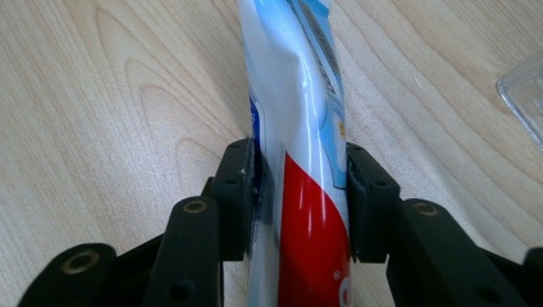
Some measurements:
In camera coordinates, the spot at pixel (243, 85) has a depth of 12 centimeters.
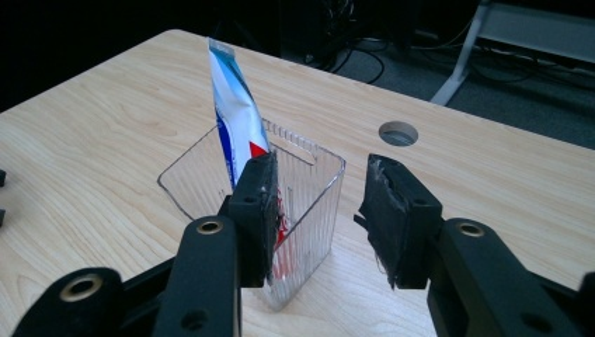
In camera coordinates, the spot at pixel (570, 122) has a depth of 134 centimeters.
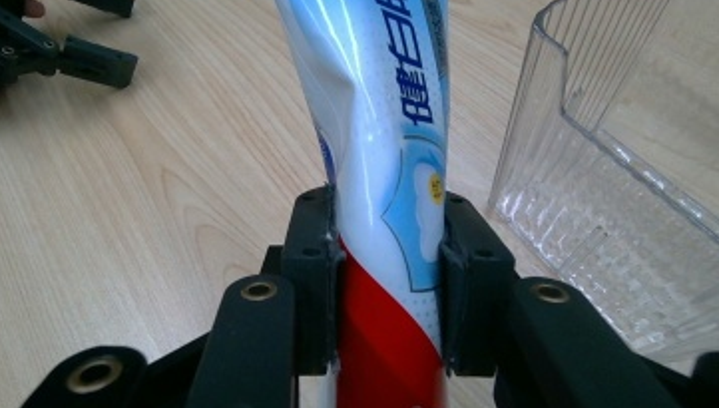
In camera coordinates, the spot at pixel (546, 269) has a depth of 20 centimeters.
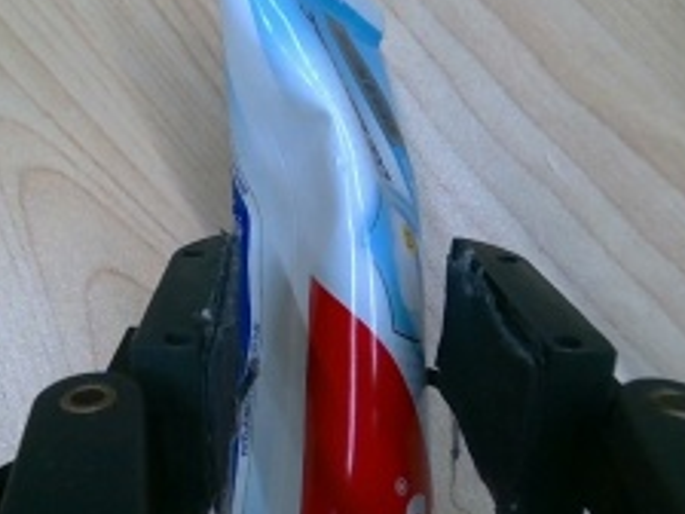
In camera coordinates, the toothpaste tube at (325, 224) has a depth of 8 centimeters.
